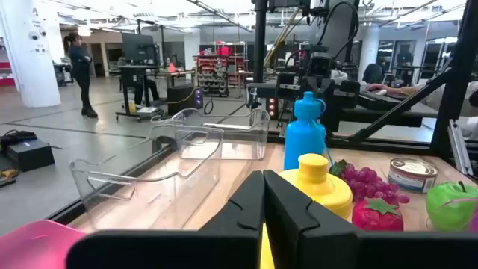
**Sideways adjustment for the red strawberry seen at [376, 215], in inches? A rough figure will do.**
7 right

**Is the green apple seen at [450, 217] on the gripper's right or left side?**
right

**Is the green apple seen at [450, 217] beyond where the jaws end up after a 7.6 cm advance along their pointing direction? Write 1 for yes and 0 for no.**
1

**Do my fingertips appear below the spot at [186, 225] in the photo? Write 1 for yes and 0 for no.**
0

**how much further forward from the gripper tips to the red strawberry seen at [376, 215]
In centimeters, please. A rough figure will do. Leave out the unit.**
16

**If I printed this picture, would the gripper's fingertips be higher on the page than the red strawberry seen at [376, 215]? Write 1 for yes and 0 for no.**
1

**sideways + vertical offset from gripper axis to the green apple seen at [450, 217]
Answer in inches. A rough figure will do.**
11 right / 7 down

